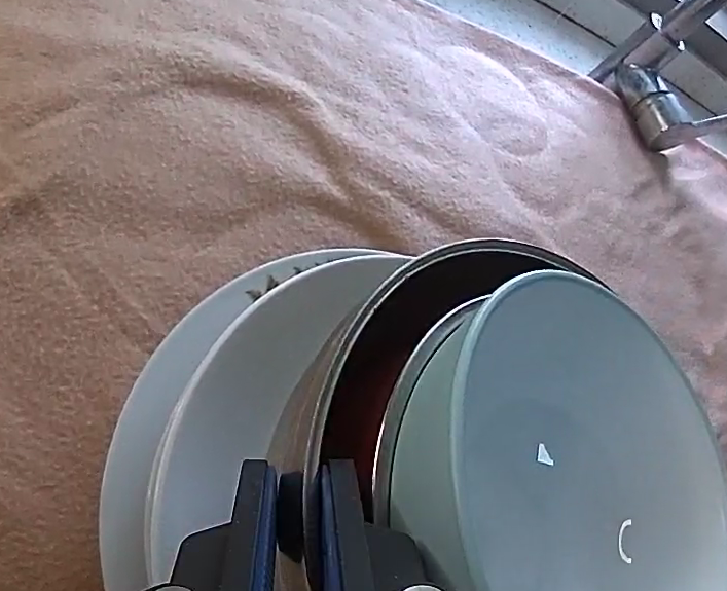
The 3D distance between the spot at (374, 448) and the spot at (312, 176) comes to 176mm.
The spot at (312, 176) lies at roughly 272mm from the camera.
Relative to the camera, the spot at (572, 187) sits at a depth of 370mm.
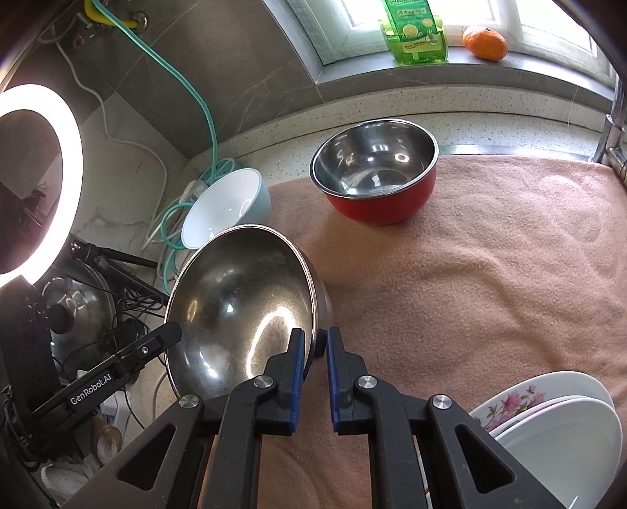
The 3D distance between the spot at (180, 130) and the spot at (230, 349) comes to 479mm.
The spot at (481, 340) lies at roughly 137mm from the camera.
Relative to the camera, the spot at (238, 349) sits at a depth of 181mm.
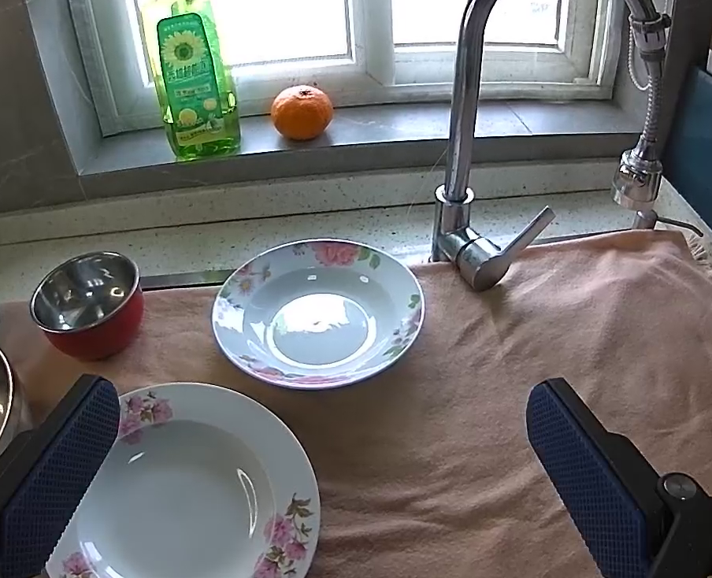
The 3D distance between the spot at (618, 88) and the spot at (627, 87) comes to 24mm.
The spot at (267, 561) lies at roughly 265mm from the camera.
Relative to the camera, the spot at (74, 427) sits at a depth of 88mm.
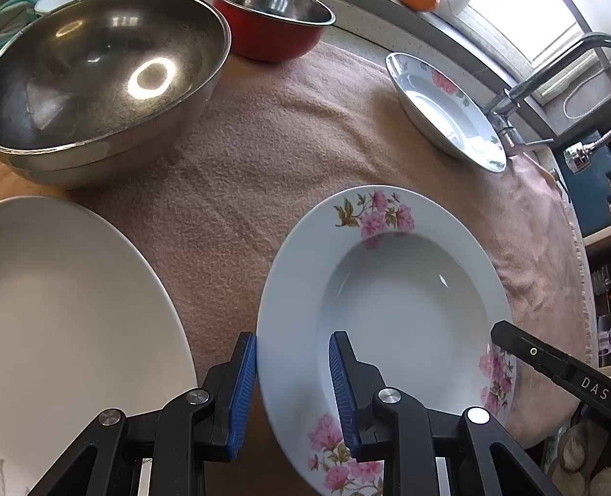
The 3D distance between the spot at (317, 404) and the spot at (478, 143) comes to 343mm.
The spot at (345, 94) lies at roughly 247mm from the camera.
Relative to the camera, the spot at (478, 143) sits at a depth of 307mm.
